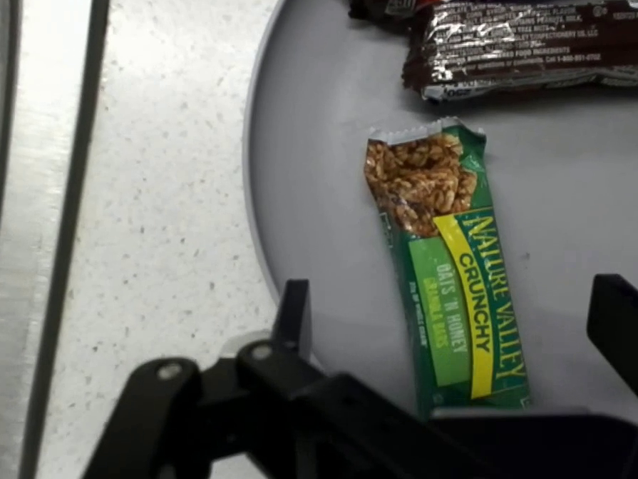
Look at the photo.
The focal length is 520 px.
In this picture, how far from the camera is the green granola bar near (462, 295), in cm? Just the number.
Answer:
18.3
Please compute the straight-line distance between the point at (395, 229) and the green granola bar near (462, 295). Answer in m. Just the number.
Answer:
0.033
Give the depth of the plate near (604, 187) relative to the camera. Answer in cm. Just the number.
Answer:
20.8
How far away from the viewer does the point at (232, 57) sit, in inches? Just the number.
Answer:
8.6
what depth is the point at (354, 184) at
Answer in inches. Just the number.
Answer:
8.3
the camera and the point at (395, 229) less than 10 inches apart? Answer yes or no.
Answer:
yes
